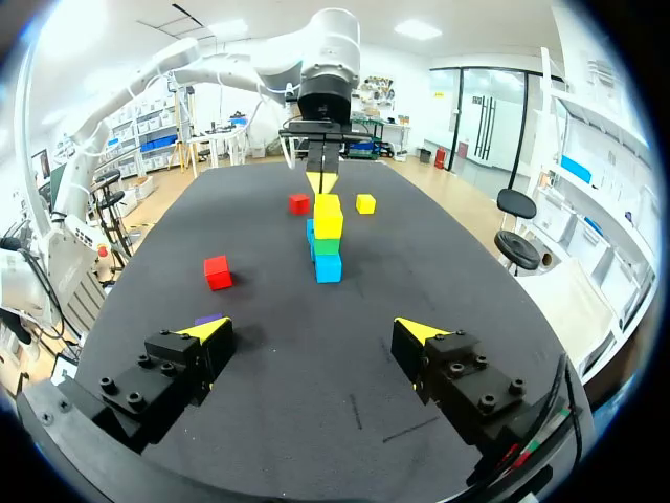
> Which one is farther, camera-wise: the spot at pixel x=479, y=356 or the spot at pixel x=271, y=149? Answer in JSON.
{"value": "spot at pixel x=271, y=149"}
> How far is the spot at pixel x=465, y=113 away from the spot at pixel x=271, y=149? (Unit: centimetres) Answer in JSON.
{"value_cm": 388}
> What is the depth value of the spot at pixel x=465, y=113? (Unit: centimetres) Answer in JSON.
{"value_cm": 304}
> distance from camera to the spot at pixel x=135, y=215? (Unit: centimetres) Answer in JSON.
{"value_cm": 205}
> In this picture, how far from the camera is the spot at pixel x=486, y=197? (Unit: centimetres) Answer in JSON.
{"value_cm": 287}
